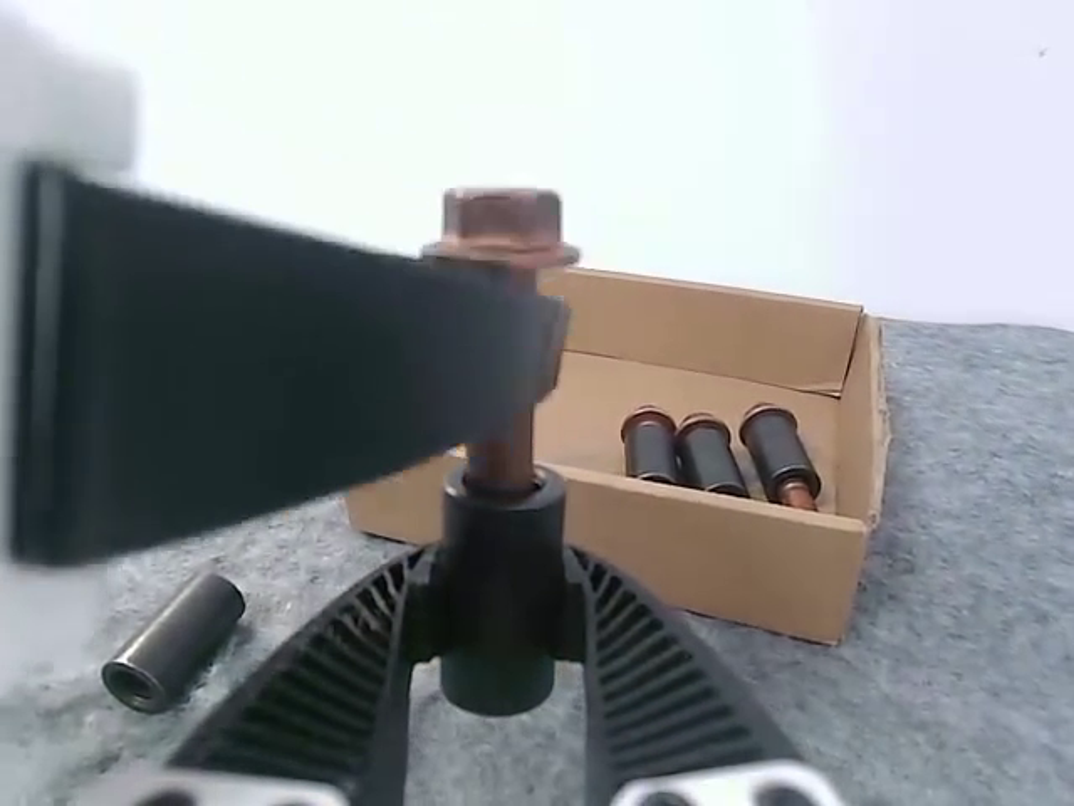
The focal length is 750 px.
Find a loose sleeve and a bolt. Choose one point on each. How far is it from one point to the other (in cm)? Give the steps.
Loose sleeve: pixel (173, 642), depth ≈ 20.1 cm
Bolt: pixel (500, 445), depth ≈ 10.9 cm
Gap in the image plane ≈ 10.9 cm
Depth gap = 20.1 - 10.9 = 9.2 cm
Distance = sqrt(gap in the image plane^2 + depth gap^2) = sqrt(10.9^2 + 9.2^2) = 14.3 cm
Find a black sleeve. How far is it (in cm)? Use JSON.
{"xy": [500, 588], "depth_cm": 11.2}
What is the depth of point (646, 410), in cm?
29.3
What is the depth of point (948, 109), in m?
0.343
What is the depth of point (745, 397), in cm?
32.8
